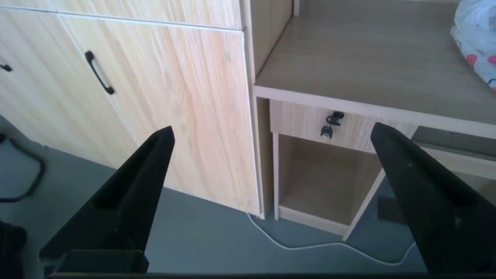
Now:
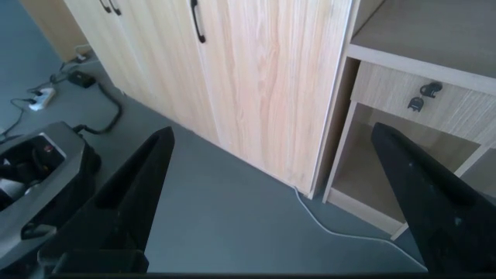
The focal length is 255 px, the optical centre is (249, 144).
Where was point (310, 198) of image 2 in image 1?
[262, 218]
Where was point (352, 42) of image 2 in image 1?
[256, 83]
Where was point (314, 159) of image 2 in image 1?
[254, 186]
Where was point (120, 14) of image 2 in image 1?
[11, 70]
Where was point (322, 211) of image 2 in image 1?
[277, 229]
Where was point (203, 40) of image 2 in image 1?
[111, 91]
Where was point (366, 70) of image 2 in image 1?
[276, 107]
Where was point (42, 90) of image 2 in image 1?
out of view
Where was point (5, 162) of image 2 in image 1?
out of view
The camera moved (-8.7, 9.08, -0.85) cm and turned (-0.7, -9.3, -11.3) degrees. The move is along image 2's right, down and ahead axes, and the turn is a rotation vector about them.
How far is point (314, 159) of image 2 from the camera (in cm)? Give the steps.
In image 1: (254, 186)
Lens distortion: small
With the camera's turn undone = (254, 186) rotated by (0.7, 9.3, 11.3) degrees = (287, 188)
Shift in y = 188 - 159 = 29 px
Pixels from centre = 188 - 144 = 44 px
Depth = (focal length * move down - pixels from centre * move ahead) / shift = (255 * 9.08 - 44 * (-0.85)) / 29 = (2315.4 - (-37.4)) / 29 = 2352.8 / 29 = 81.1 cm
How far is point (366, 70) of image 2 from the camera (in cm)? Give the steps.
In image 1: (276, 107)
Lens distortion: small
With the camera's turn undone = (276, 107) rotated by (0.7, 9.3, 11.3) degrees = (326, 113)
Shift in y = 113 - 70 = 43 px
Pixels from centre = 113 - 144 = -31 px
Depth = (focal length * move down - pixels from centre * move ahead) / shift = (255 * 9.08 - (-31) * (-0.85)) / 43 = (2315.4 - 26.35) / 43 = 2289.05 / 43 = 53.2 cm
